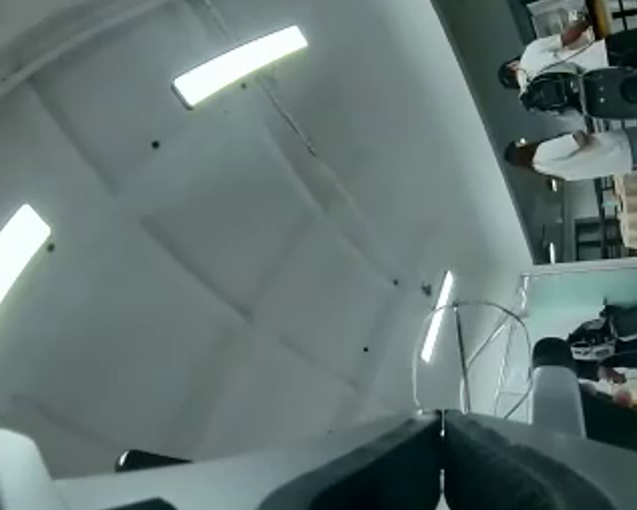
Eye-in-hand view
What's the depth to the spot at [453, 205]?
Around 390 cm.
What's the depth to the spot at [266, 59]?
Around 205 cm.
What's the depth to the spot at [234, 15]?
Around 265 cm.
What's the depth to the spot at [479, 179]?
Around 339 cm.
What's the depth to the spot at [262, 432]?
Around 272 cm.
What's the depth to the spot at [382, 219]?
Around 388 cm.
